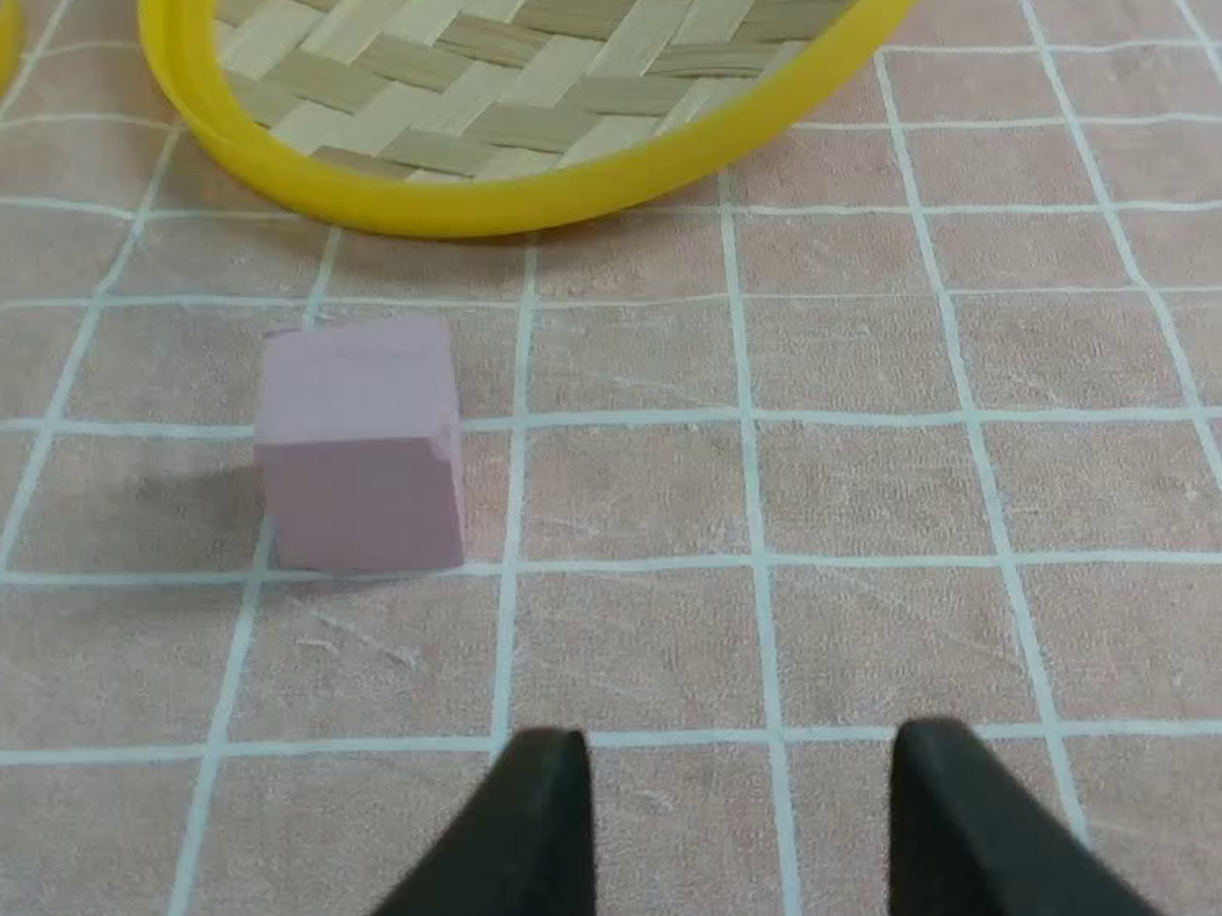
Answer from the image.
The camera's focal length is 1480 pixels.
The estimated depth of the pink cube from the camera is 10.3 inches.
Edge to edge, the pink cube spans 1.4 inches.
